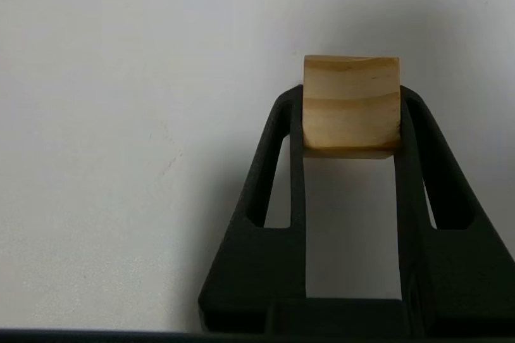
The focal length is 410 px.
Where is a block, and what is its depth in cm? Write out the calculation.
Location: (350, 102)
Edge pixels: (302, 105), (400, 105)
Apparent size = 400 - 302 = 98 px
Real size ~ 2.8 cm
Depth = focal length * real size / apparent size = 410 * 2.8 / 98 = 11.7 cm
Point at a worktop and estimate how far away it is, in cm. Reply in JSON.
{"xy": [58, 77], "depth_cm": 14.6}
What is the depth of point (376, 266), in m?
0.144
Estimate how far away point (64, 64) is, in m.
0.148
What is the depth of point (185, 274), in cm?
13.6
